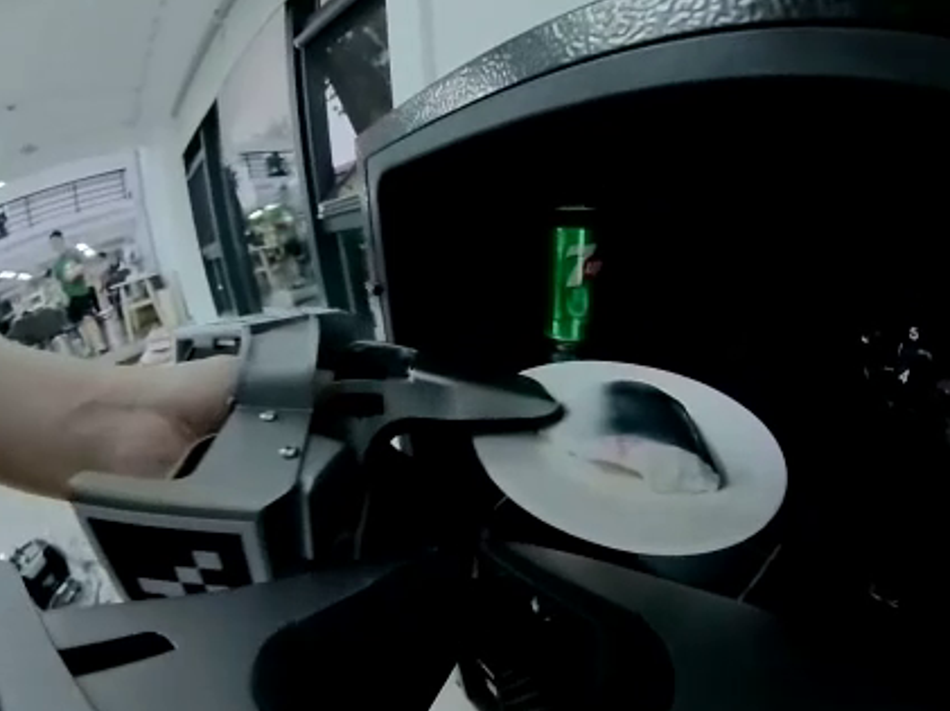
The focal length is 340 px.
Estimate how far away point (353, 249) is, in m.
1.445
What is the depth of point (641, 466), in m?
0.129
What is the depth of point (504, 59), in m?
0.095
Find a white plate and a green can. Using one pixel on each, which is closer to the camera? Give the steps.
White plate: at (576, 497), depth ≈ 12.3 cm
Green can: at (576, 240), depth ≈ 24.7 cm
Comparison: 12.3 < 24.7
Closer to the camera: white plate
